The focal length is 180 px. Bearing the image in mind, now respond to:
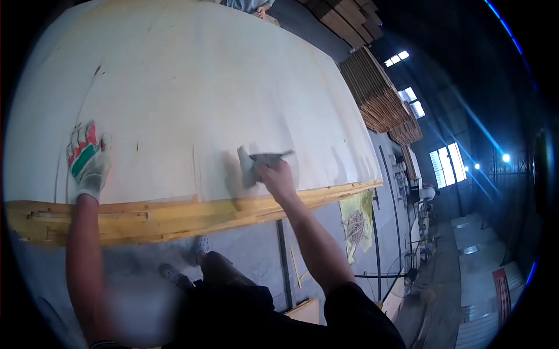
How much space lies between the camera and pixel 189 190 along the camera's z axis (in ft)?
1.318

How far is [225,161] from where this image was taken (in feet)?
1.612

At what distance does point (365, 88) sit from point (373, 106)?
49.1 centimetres

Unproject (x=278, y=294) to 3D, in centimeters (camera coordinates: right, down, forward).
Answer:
(3.1, 120.0, 148.6)

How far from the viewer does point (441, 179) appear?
718.3 cm

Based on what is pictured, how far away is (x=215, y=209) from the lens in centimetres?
44.0

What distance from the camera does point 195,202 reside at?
0.408m

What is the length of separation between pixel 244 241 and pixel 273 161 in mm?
1265

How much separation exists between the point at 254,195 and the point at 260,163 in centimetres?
11.0

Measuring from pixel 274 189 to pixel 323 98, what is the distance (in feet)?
2.553

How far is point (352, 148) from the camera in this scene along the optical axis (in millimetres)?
966

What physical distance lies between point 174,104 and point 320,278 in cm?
60.6

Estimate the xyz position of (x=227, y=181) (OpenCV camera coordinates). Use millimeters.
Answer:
(-132, 18, 473)

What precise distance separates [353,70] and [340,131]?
276.0cm

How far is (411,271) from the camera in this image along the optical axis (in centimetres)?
141.9

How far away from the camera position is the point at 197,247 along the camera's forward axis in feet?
3.927

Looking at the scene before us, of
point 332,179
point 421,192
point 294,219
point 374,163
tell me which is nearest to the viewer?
point 294,219

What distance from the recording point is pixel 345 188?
804 mm

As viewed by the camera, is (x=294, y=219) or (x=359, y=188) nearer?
(x=294, y=219)

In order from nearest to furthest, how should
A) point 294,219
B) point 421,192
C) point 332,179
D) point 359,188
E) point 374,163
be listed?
1. point 294,219
2. point 332,179
3. point 359,188
4. point 374,163
5. point 421,192

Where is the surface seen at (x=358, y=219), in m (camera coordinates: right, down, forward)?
(1.355, 0.737, 2.632)

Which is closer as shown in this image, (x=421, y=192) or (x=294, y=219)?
(x=294, y=219)
